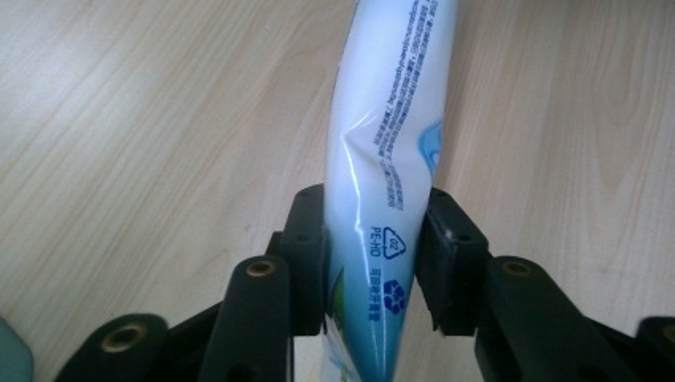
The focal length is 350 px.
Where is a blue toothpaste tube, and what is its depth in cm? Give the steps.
Pixel: (395, 66)
Edges: (325, 182), (427, 194)
Size in the image = √((427 - 325)² + (194 - 182)²) = 103 px
Real size ≈ 2.5 cm
Depth = focal length · real size / size in the image = 350 · 2.5 / 103 = 8.5 cm
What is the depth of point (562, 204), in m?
0.174
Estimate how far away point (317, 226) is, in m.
0.083
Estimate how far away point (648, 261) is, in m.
0.163
